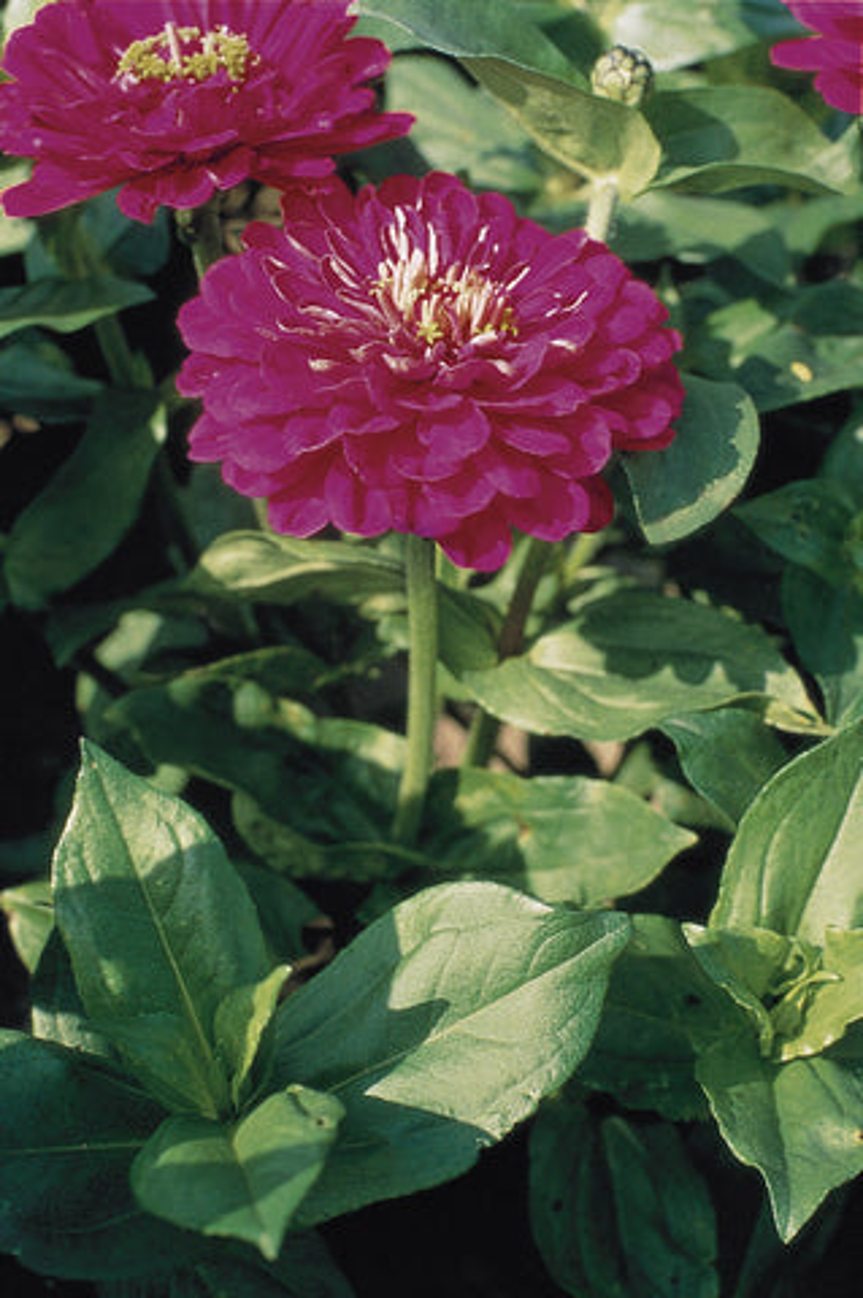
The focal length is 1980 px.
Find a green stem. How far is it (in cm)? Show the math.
Location: (539, 547)
Edges: (485, 763), (615, 179)
Size in pixels = sqrt((615 - 485)^2 + (763 - 179)^2) = 598 px
True size ≈ 13.5 cm
Distance from the camera = focal length * true size / size in pixels = 1980 * 13.5 / 598 = 44.7 cm
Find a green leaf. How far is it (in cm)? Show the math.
Location: (152, 923)
Edges: (93, 747), (212, 1115)
Size in pixels = sqrt((212 - 93)^2 + (1115 - 747)^2) = 387 px
True size ≈ 6.9 cm
Distance from the camera = focal length * true size / size in pixels = 1980 * 6.9 / 387 = 35.3 cm
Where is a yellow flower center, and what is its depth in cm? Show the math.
Location: (445, 301)
Edges: (377, 282), (518, 325)
Size in pixels = sqrt((518 - 377)^2 + (325 - 282)^2) = 147 px
True size ≈ 2.8 cm
Distance from the camera = focal length * true size / size in pixels = 1980 * 2.8 / 147 = 37.7 cm
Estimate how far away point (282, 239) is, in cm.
37.8
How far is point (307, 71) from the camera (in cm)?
38.6
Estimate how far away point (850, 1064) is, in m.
0.38
